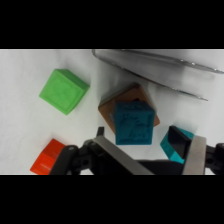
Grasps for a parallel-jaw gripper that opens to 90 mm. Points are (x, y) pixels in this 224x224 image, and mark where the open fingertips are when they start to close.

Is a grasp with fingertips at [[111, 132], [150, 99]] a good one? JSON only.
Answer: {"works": true}

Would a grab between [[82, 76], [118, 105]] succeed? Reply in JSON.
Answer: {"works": false, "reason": "finger_hits_object"}

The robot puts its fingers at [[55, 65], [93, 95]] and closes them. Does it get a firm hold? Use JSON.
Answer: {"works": true}

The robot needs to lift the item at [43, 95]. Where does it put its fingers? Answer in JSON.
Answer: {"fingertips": [[48, 74], [85, 109]]}

